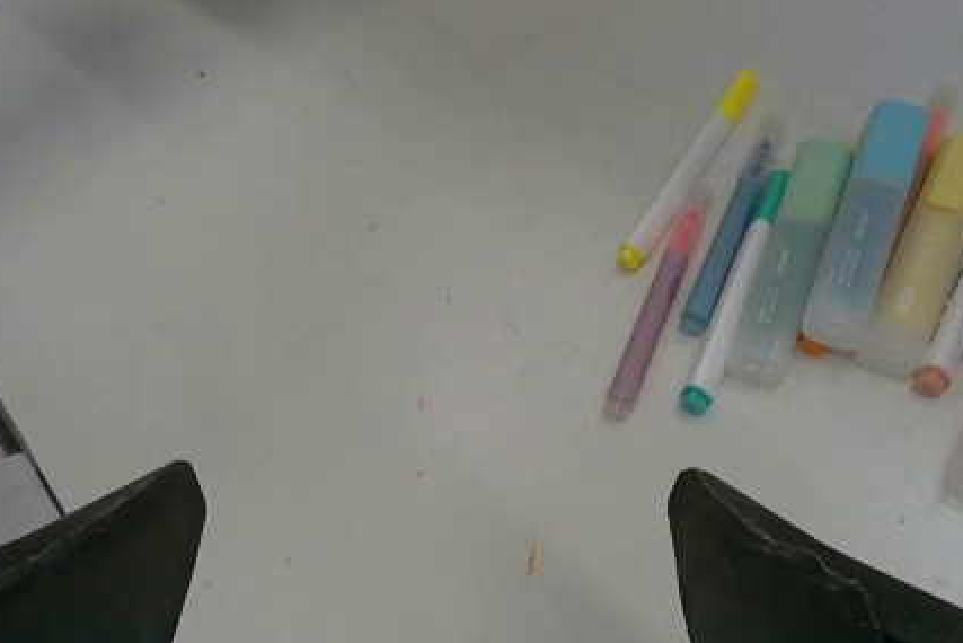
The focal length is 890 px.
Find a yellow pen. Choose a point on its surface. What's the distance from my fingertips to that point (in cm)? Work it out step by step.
Where the fingertips would meet: pixel (434, 489), depth ≈ 14.9 cm
Yellow pen: pixel (939, 231), depth ≈ 34.9 cm
Ahead = object depth − fingertip depth = 34.9 − 14.9 = 20.0 cm
Right of the fingertips ≈ 19.3 cm
Down from the fingertips ≈ -8.0 cm
Total distance = √(ahead² + right² + down²) = √(20.0² + 19.3² + (-8.0)²) = 28.9 cm
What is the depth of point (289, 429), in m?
0.407
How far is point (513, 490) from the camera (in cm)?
36.1
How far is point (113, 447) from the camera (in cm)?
43.1
